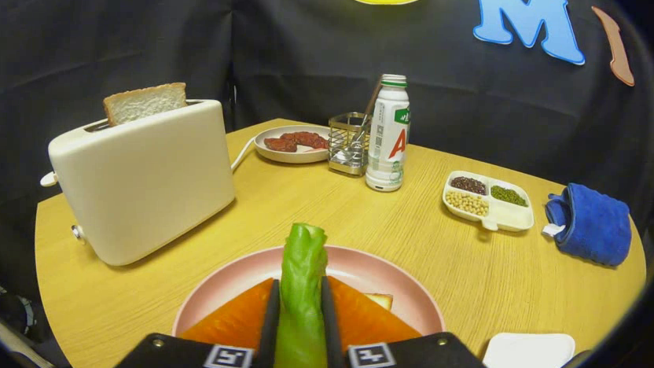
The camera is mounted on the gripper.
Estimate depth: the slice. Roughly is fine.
approximately 23 centimetres
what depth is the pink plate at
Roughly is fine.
approximately 20 centimetres
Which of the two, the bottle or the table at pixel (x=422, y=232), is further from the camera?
the bottle
